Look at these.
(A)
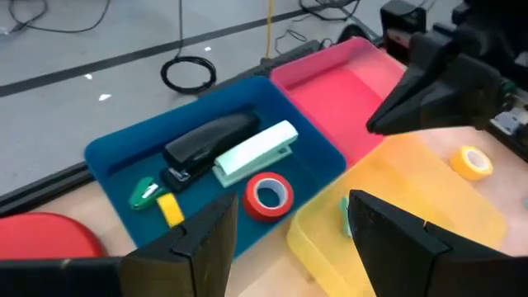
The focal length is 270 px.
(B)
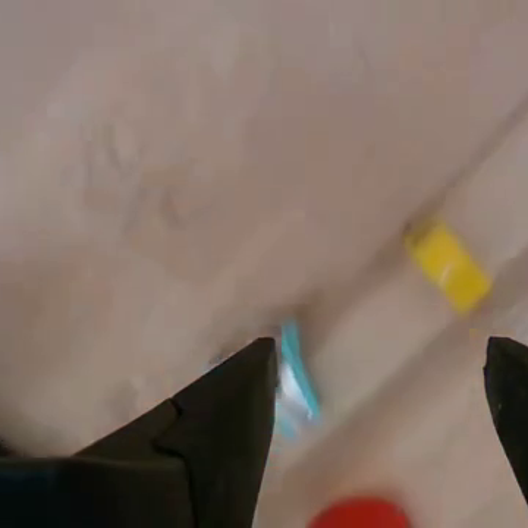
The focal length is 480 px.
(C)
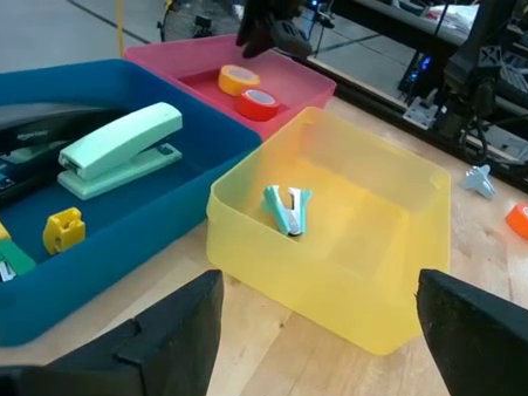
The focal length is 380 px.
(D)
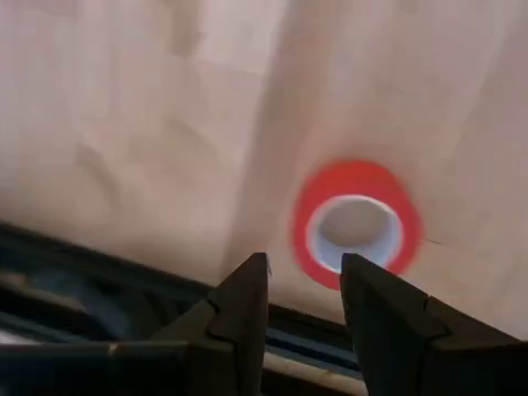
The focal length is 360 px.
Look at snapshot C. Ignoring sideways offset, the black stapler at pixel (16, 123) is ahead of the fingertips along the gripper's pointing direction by 0.180 metres.
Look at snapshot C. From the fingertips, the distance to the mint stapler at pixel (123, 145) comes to 0.267 metres.
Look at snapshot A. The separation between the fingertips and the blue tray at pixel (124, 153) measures 0.272 metres.
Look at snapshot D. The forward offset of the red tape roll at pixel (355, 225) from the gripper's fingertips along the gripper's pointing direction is 0.075 metres.
